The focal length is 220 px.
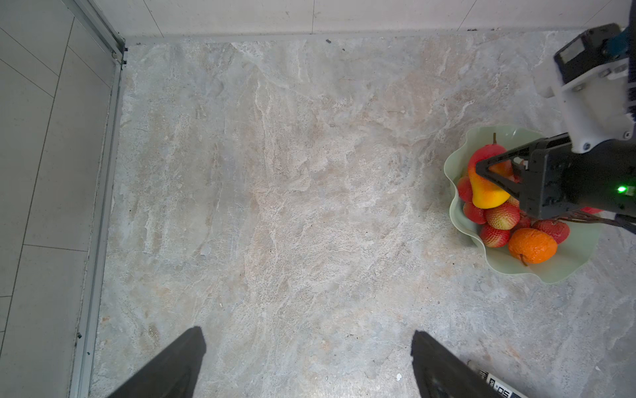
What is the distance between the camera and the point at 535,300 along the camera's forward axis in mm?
347

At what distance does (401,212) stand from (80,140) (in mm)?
527

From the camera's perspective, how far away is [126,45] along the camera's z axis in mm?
414

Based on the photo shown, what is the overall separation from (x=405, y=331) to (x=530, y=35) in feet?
2.077

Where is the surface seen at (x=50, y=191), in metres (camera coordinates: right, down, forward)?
(-0.368, -0.014, 0.311)

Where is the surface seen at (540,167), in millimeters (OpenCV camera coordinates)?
(238, -34, 233)

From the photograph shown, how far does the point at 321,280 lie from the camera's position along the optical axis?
331mm

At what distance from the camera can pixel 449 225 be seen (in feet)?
1.200

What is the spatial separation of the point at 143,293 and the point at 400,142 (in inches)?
18.01

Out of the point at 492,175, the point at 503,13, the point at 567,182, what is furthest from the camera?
the point at 503,13

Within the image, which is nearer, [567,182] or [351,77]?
[567,182]

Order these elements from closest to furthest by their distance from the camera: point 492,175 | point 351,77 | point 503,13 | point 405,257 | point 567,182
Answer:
point 567,182 → point 492,175 → point 405,257 → point 351,77 → point 503,13

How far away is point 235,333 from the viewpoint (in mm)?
306

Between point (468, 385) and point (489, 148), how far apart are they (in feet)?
1.238

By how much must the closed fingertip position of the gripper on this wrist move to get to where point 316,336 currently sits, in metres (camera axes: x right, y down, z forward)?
(0.006, 0.126, 0.217)

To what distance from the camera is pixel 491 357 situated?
0.323m

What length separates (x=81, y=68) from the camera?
1.208 feet

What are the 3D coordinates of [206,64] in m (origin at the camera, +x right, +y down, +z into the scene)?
(-0.194, -0.235, 0.408)

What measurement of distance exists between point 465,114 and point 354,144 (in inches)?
8.96

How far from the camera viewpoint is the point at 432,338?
0.086m

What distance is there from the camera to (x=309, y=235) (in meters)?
0.345

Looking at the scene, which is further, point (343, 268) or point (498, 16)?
point (498, 16)

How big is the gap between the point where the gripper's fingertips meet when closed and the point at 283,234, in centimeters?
25.1

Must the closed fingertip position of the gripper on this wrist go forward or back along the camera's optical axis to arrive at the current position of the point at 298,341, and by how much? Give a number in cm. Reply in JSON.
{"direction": "forward", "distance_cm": 21.4}

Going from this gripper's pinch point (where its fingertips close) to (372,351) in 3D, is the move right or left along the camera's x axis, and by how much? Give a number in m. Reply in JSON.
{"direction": "right", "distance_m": 0.085}

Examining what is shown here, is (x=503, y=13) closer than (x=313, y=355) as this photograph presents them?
No

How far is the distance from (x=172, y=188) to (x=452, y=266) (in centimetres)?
45.4
